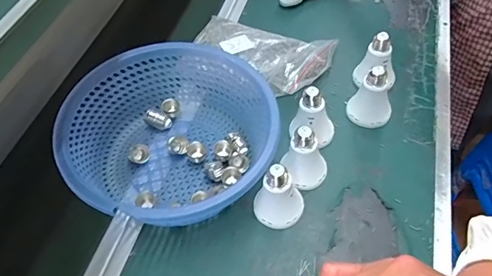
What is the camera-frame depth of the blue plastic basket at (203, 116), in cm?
56.7
